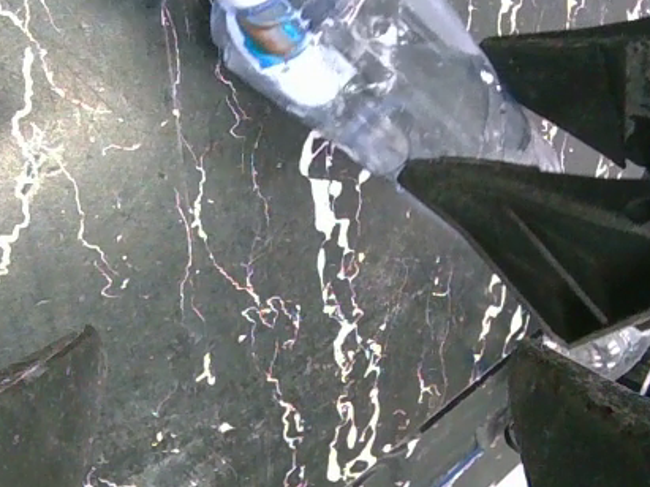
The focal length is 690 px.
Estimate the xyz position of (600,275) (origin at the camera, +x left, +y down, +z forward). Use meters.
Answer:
(-0.075, 0.009, 0.186)

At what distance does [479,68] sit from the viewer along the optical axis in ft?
0.711

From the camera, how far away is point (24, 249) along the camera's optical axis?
19.9cm

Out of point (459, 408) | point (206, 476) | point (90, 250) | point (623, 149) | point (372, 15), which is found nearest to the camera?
point (372, 15)

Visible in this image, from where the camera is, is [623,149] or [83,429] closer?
[83,429]

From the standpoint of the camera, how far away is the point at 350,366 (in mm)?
344

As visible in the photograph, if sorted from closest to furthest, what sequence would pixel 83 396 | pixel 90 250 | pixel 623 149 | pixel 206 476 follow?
pixel 83 396 → pixel 90 250 → pixel 623 149 → pixel 206 476

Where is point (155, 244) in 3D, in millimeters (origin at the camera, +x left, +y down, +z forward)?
(58, 0, 233)

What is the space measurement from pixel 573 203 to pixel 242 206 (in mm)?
124

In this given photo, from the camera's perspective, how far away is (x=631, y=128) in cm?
23.1

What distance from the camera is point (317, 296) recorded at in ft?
1.002

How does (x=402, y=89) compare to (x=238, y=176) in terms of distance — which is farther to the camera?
(x=238, y=176)

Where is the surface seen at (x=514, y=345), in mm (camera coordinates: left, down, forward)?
(-134, 72, 485)

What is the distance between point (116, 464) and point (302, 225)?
0.118 m

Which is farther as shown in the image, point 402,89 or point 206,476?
point 206,476

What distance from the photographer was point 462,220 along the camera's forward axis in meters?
0.206

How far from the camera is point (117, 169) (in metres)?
0.213

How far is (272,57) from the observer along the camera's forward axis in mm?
183

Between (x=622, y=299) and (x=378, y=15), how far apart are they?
0.102 metres

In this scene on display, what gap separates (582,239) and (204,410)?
16.7cm

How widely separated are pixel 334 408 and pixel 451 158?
0.185m

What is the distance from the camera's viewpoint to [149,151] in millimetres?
219

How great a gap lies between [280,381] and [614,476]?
0.224 metres
